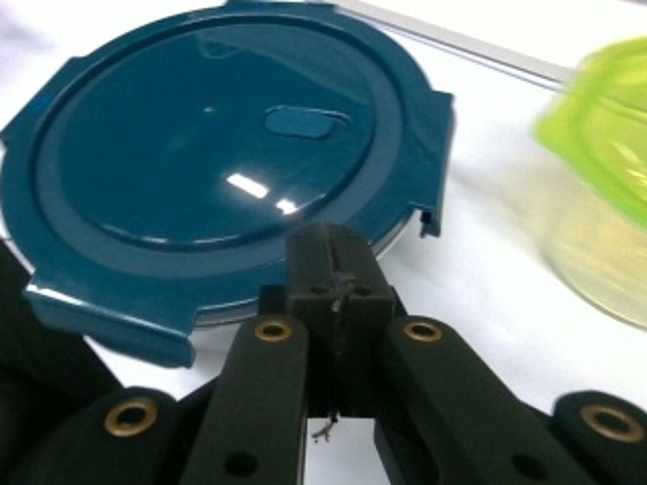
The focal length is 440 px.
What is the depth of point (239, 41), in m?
0.182
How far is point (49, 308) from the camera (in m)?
0.103
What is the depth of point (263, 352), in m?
0.068
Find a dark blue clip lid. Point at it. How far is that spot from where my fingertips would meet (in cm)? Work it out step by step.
Where the fingertips would meet: at (313, 267), depth ≈ 11.2 cm
Dark blue clip lid: at (219, 172), depth ≈ 14.0 cm
Ahead = object depth − fingertip depth = 14.0 − 11.2 = 2.8 cm
Right of the fingertips ≈ -2.7 cm
Down from the fingertips ≈ -2.9 cm
Distance = √(ahead² + right² + down²) = √(2.8² + (-2.7)² + (-2.9)²) = 4.9 cm
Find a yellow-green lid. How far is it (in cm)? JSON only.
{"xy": [639, 190], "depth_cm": 12.4}
